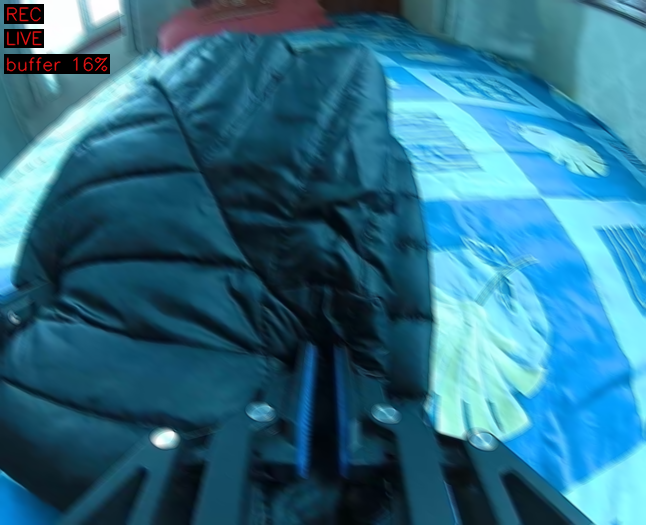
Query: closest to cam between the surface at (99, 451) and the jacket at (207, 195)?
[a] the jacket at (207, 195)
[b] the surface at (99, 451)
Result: [b]
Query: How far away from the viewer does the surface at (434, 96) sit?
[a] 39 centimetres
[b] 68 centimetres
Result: [a]
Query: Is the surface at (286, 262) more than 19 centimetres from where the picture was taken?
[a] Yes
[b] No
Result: [b]
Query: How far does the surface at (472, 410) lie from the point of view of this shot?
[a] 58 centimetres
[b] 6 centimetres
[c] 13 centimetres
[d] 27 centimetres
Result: [c]
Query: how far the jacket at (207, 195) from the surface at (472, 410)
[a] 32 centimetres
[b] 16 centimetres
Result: [b]
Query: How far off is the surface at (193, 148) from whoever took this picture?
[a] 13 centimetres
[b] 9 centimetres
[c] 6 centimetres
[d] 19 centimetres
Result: [a]
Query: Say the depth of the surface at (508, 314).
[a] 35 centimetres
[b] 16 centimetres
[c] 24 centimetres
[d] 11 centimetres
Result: [b]
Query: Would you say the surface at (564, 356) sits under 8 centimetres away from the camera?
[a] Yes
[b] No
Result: [b]
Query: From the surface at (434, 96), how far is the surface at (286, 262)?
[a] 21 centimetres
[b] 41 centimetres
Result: [b]
